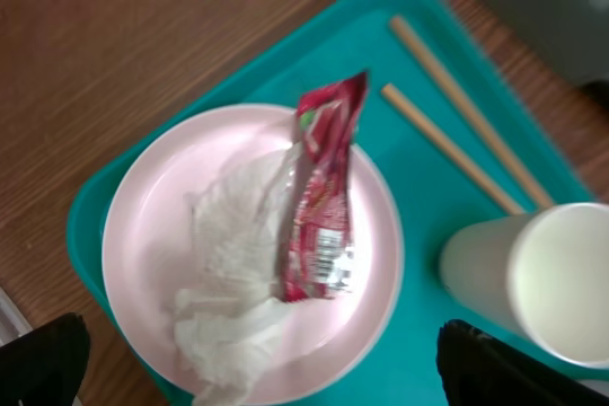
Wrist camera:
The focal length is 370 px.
Q1. In the wrist image, what vertical offset does the white napkin at pixel x=220, y=344 have from the end effector's pointing axis?
A1. 10.3 centimetres down.

Q2. To center the gripper on the white cup at pixel x=538, y=285, go left or right?
A2. Right.

Q3. Is the white napkin at pixel x=220, y=344 positioned to the left or right of the gripper in this frame?
A3. Left.

Q4. What depth does the camera see the white napkin at pixel x=220, y=344 at?
A4. 22.3 centimetres.

